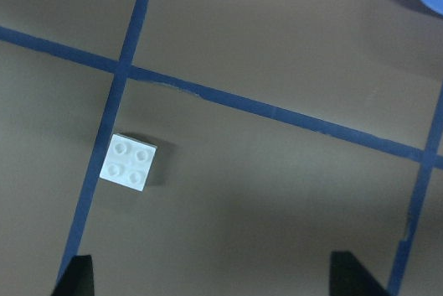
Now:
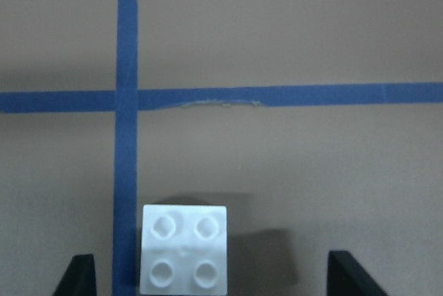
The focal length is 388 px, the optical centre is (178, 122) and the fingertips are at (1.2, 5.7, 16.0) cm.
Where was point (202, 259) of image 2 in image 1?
[134, 170]
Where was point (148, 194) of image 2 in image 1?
[119, 127]
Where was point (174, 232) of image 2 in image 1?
[124, 153]
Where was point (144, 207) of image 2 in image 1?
[113, 135]
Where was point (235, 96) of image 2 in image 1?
[186, 87]
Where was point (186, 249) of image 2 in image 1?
[128, 163]
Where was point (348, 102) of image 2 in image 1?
[250, 111]
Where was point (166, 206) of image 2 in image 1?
[124, 138]
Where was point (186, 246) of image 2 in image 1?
[128, 162]
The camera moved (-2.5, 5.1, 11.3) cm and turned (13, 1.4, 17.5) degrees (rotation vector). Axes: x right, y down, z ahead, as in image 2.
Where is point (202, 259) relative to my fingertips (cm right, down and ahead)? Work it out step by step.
Same point in image 1: (134, 170)
Lens distortion: small
With the camera's turn undone = (134, 170) rotated by (-13, -1.4, -17.5) degrees = (153, 276)
Shift in x = 153 - 202 = -49 px
Pixels from centre = 153 - 178 = -25 px
Depth = (focal length * move right - pixels from centre * move ahead) / shift = (388 * (-2.5) - (-25) * 11.3) / (-49) = (-970 - (-282.5)) / (-49) = -687.5 / (-49) = 14.0 cm
Right of the camera = (x - centre x) * depth / focal length = (202 - 178) * 14.0 / 388 = 0.9 cm
Down from the camera = (y - centre y) * depth / focal length = (259 - 122) * 14.0 / 388 = 4.9 cm
Offset = (right, down, depth) - fingertips = (0.9, 4.9, 14.0) - (1.2, 5.7, 16.0) = (-0.3, -0.8, -2.0) cm
Would closing now pinch that exact spot? maybe
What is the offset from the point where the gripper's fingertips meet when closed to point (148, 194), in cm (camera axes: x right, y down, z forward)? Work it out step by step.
Same point in image 1: (119, 127)
Lens distortion: small
With the camera's turn undone = (119, 127) rotated by (-13, -1.4, -17.5) degrees = (125, 236)
Shift in y = 236 - 194 = 42 px
Pixels from centre = 236 - 122 = 114 px
Depth = (focal length * move down - pixels from centre * move ahead) / shift = (388 * 5.1 - 114 * 11.3) / 42 = (1978.8 - 1288.2) / 42 = 690.6 / 42 = 16.4 cm
Right of the camera = (x - centre x) * depth / focal length = (148 - 178) * 16.4 / 388 = -1.3 cm
Down from the camera = (y - centre y) * depth / focal length = (194 - 122) * 16.4 / 388 = 3.0 cm
Offset = (right, down, depth) - fingertips = (-1.3, 3.0, 16.4) - (1.2, 5.7, 16.0) = (-2.5, -2.7, 0.4) cm
Would closing now pinch that exact spot? no
